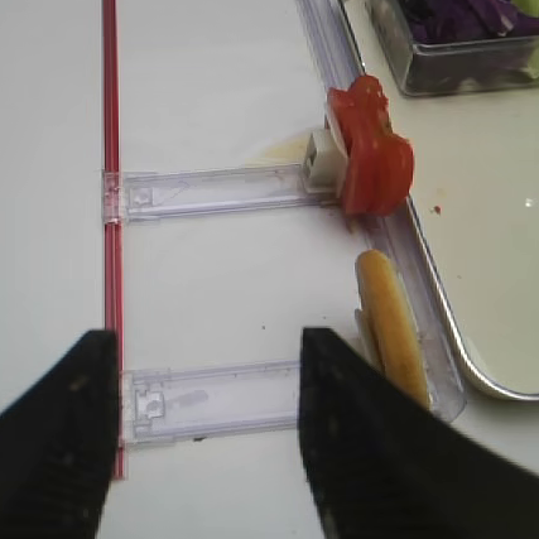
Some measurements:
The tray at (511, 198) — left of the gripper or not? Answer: no
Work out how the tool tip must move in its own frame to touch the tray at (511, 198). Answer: right: 7.9 inches, down: 2.3 inches and forward: 11.0 inches
